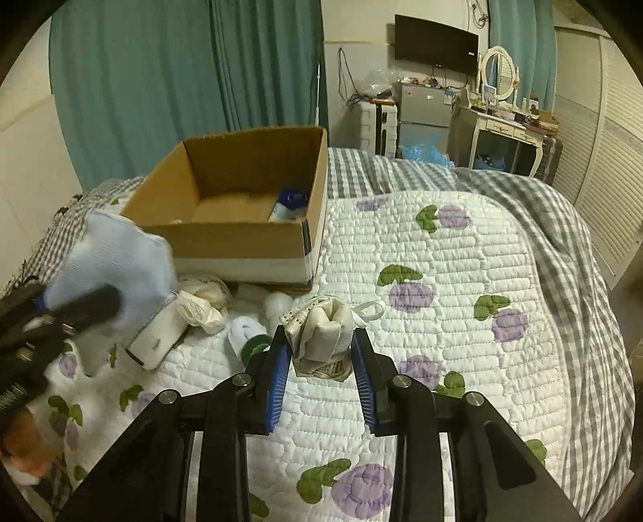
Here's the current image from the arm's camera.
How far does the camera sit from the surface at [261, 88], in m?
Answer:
Roughly 1.64 m from the viewpoint.
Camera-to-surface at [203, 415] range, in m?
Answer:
I'd estimate 0.06 m.
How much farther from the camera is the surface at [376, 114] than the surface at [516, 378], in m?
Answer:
1.24 m more distance.
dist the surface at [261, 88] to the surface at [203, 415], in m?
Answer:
~2.28 m
